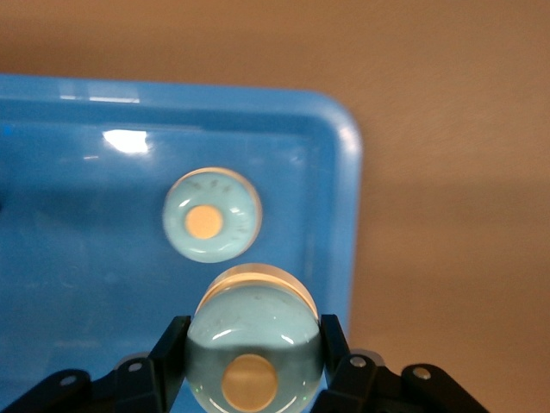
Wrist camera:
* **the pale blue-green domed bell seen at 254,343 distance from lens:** 4.8 inches
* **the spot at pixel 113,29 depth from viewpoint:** 8.8 inches
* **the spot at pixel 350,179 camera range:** 8.0 inches
